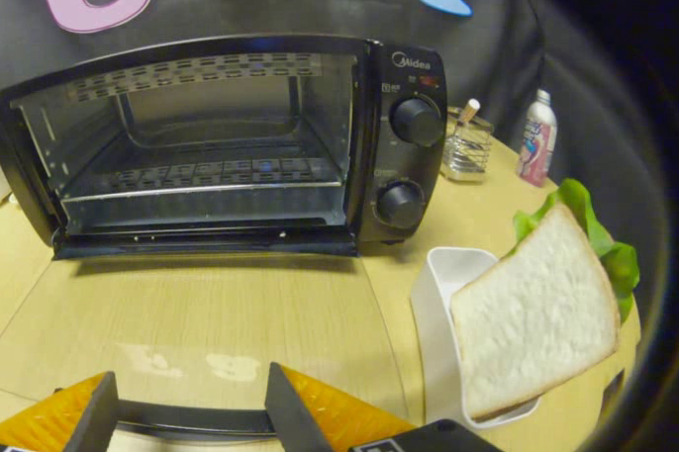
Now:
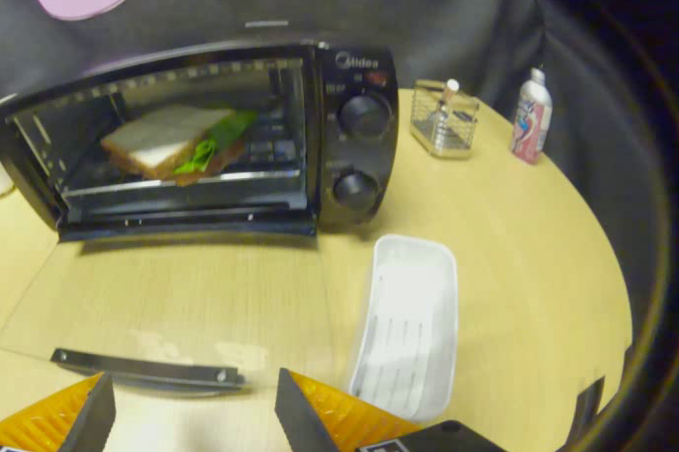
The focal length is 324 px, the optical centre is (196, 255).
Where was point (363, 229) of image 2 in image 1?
[398, 251]
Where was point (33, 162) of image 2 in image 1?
[34, 159]
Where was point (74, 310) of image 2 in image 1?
[67, 339]
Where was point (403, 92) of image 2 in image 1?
hidden
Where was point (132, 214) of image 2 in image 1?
[142, 228]
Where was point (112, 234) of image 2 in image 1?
[117, 252]
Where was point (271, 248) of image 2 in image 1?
[303, 271]
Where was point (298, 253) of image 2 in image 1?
[335, 277]
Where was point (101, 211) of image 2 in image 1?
[105, 224]
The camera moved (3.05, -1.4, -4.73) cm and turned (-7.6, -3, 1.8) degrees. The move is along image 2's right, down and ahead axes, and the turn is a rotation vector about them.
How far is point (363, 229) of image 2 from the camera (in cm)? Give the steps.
Match in image 1: (398, 251)
Lens distortion: too large to triangulate
Depth ≈ 28.9 cm
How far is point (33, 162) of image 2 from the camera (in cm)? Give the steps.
Match in image 1: (34, 159)
Lens distortion: too large to triangulate
Depth ≈ 26.9 cm
